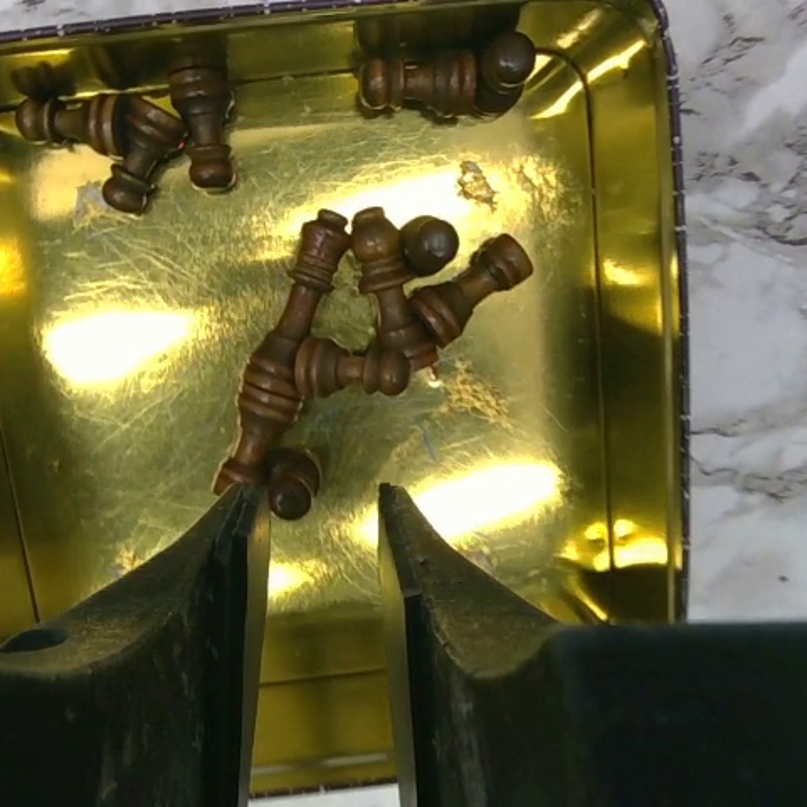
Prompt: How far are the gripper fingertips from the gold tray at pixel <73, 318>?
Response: around 9.7 centimeters

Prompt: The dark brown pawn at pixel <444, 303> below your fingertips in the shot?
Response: no

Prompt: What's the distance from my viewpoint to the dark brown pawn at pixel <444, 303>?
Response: around 18.5 centimeters

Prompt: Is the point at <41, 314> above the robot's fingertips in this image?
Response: yes

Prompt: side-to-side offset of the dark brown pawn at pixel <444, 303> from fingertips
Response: 3.0 centimeters to the right

